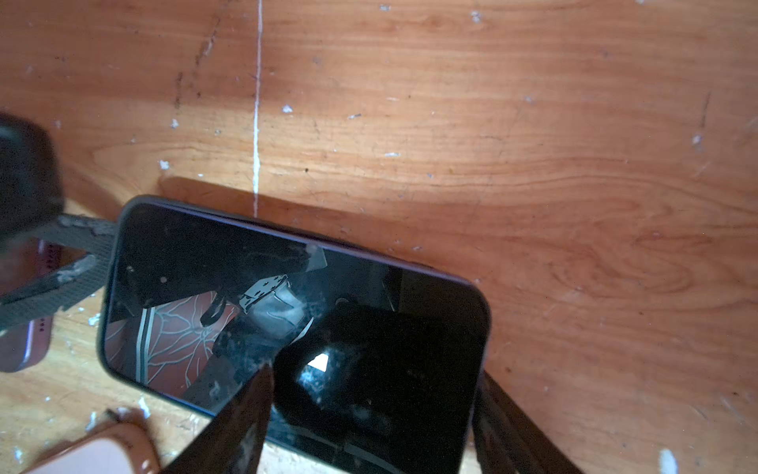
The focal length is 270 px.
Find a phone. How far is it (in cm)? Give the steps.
Location: (230, 293)
Edges: (105, 288), (475, 393)
Size in the image = √((475 − 105)² + (393 − 288)²) = 385 px
Real size ≈ 14.5 cm
Depth = focal length × real size ÷ size in the image = 270 × 14.5 ÷ 385 = 10.2 cm
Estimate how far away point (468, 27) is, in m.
0.105
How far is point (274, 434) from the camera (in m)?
0.095
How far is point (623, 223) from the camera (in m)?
0.095
